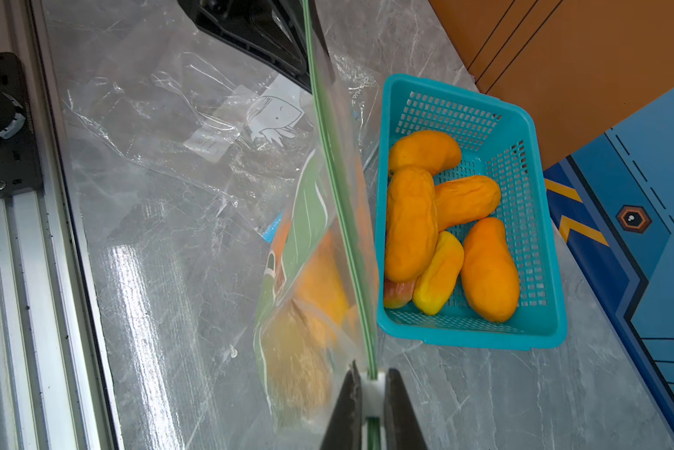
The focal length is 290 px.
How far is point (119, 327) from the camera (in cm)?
34.3
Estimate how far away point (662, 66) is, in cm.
39.0
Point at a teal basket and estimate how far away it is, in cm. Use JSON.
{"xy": [491, 126], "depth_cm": 51.3}
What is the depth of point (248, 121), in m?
0.47
